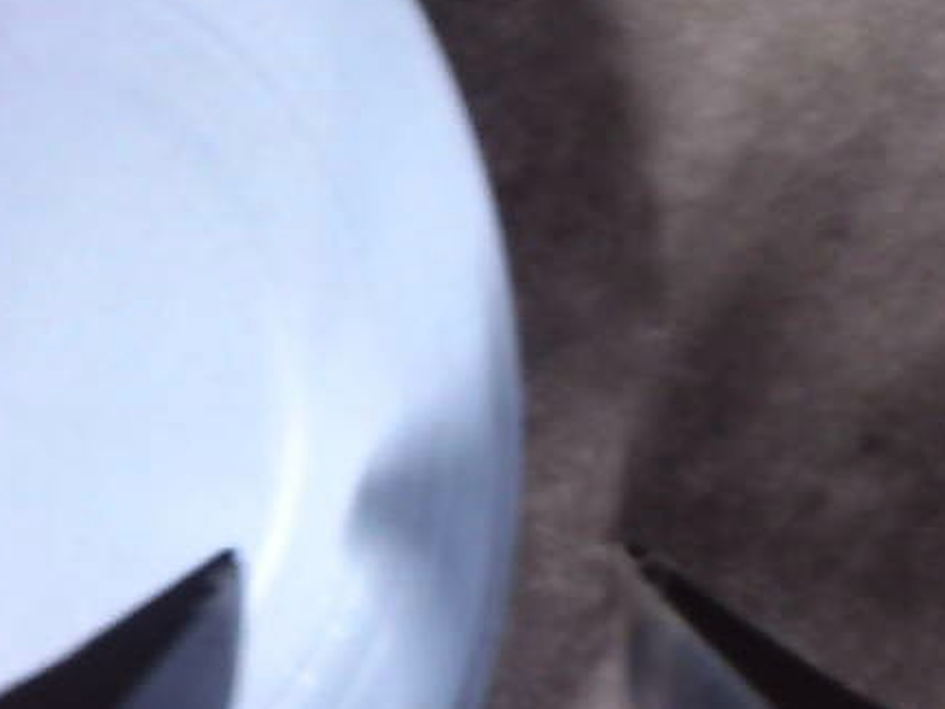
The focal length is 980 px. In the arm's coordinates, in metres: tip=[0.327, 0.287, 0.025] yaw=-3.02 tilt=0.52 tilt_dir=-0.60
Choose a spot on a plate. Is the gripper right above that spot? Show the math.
Plate: pixel (121, 287)
Spot straight below the gripper: (447, 574)
Offset right in the picture ≈ -0.060 m
Offset up in the picture ≈ 0.040 m
Picture right, in the arm's axes = (cos(yaw), sin(yaw)) = (cos(-3.02), sin(-3.02)) = (-0.993, -0.121)
Picture up, in the arm's axes = (-sin(yaw), cos(yaw)) = (0.121, -0.993)
Move = offset right * picture right + offset up * picture up = -0.060 * (-0.993, -0.121) + 0.040 * (0.121, -0.993) = (0.064, -0.032) m
Goal = tip + move = (0.327, 0.287) + (0.064, -0.032) = (0.391, 0.255) m
Distance to move = sqrt(0.064^2 + (-0.032)^2) = 0.072 m
Lined up (within 0.02 m)? 0.072 >= 0.02, so no
